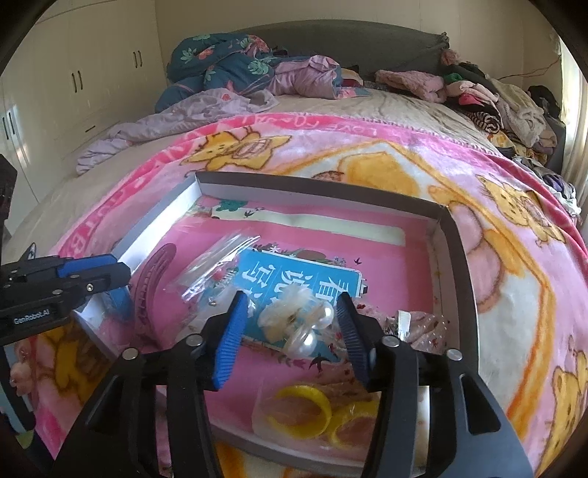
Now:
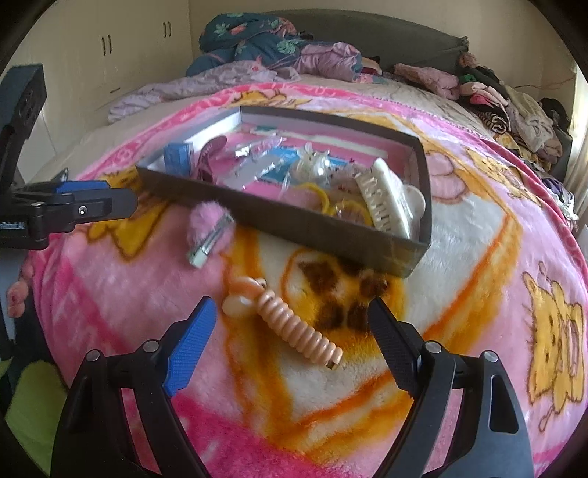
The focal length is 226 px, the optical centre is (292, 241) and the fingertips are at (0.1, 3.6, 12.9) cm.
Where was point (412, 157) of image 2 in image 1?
[438, 236]
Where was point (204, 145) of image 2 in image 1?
[147, 264]
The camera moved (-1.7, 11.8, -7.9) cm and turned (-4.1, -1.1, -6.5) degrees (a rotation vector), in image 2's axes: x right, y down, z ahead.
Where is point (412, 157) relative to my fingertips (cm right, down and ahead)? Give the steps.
In image 1: (438, 236)
Lens distortion: too large to triangulate
Depth by eye: about 26.3 cm
Right of the camera: about 16.6 cm
Down from the camera: about -11.6 cm
From the fingertips = (right, down, depth) - fingertips = (16.6, -11.6, 26.3) - (0.1, 3.6, 12.9) = (16.5, -15.2, 13.4) cm
Between the fingers? no
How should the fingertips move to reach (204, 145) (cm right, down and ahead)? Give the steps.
In image 1: (147, 264)
Lens distortion: too large to triangulate
Depth by eye: about 24.9 cm
Right of the camera: about -10.9 cm
Down from the camera: about -12.0 cm
From the fingertips = (right, down, depth) - fingertips = (-10.9, -12.0, 24.9) - (0.1, 3.6, 12.9) = (-11.0, -15.6, 12.0) cm
Between the fingers? no
